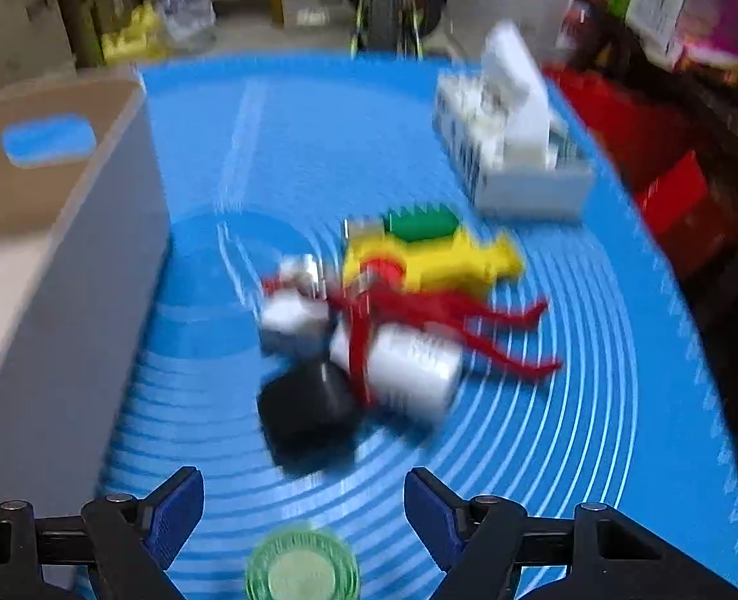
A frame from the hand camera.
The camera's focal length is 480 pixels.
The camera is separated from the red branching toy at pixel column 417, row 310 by 23.8 centimeters.
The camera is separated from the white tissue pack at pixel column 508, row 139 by 30.7 centimeters.
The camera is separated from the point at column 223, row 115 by 42.0 centimeters.
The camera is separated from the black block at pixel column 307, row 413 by 21.3 centimeters.
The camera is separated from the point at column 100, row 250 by 18.9 centimeters.
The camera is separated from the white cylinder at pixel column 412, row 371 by 22.1 centimeters.
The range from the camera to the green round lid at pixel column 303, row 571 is 17.7 centimeters.
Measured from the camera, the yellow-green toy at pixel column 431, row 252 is 29.0 centimeters away.
